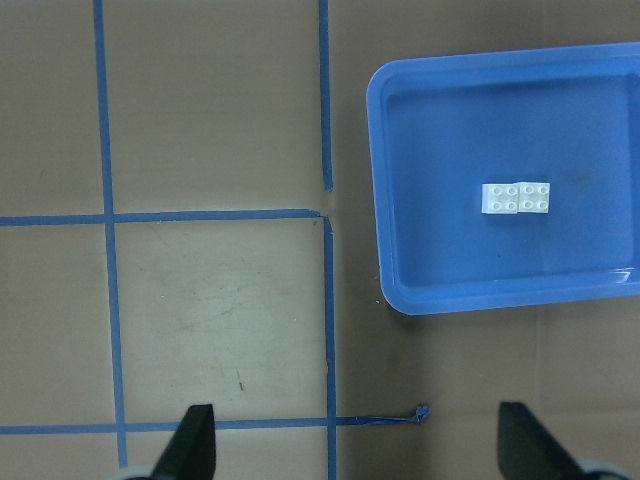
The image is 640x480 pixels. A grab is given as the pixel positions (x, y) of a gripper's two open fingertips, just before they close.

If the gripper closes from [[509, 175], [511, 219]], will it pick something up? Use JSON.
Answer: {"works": true}

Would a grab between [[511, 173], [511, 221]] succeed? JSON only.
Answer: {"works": true}

